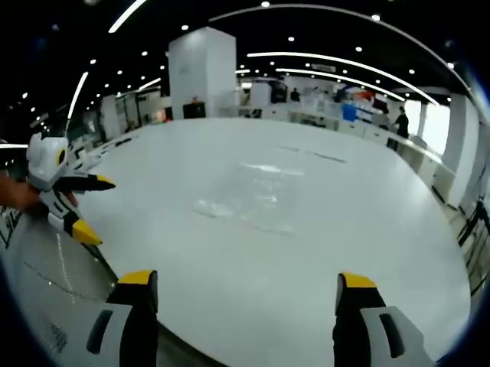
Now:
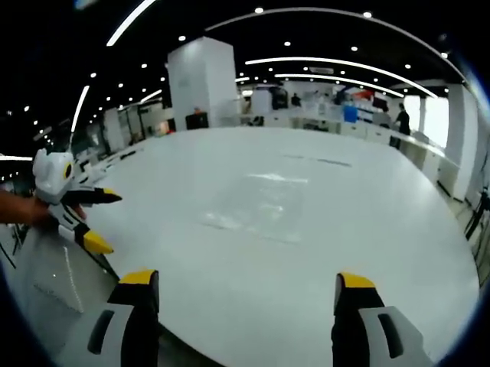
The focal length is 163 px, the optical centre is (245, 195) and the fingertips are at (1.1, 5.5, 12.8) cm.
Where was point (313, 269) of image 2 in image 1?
[308, 264]
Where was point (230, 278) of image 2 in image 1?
[222, 270]
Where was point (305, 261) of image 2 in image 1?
[300, 256]
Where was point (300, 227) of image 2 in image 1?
[295, 220]
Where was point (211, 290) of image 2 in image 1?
[204, 282]
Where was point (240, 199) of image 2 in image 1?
[234, 189]
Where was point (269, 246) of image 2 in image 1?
[262, 238]
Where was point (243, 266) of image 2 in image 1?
[236, 257]
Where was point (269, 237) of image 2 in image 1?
[263, 228]
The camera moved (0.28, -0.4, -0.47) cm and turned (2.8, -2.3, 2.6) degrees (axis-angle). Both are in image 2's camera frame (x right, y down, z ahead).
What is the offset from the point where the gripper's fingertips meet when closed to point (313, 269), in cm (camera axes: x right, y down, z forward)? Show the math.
Match in image 1: (308, 264)
Lens distortion: too large to triangulate
Depth by eye ≈ 18.6 cm
Right of the camera ≈ 9.0 cm
Down from the camera ≈ 9.8 cm
Offset = (right, down, depth) - fingertips = (9.0, 9.8, 18.6) - (1.1, 5.5, 12.8) = (7.9, 4.3, 5.8) cm
Between the fingers? no
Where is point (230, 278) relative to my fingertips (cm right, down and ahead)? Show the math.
Match in image 1: (222, 270)
Lens distortion: small
With the camera's turn undone = (222, 270) rotated by (-2.8, 2.3, -2.6) degrees = (232, 280)
Shift in x = 232 - 230 = 2 px, too small to triangulate
Depth by eye ≈ 18.7 cm
Right of the camera ≈ -2.0 cm
Down from the camera ≈ 10.6 cm
Offset = (right, down, depth) - fingertips = (-2.0, 10.6, 18.7) - (1.1, 5.5, 12.8) = (-3.1, 5.1, 5.9) cm
Between the fingers? no
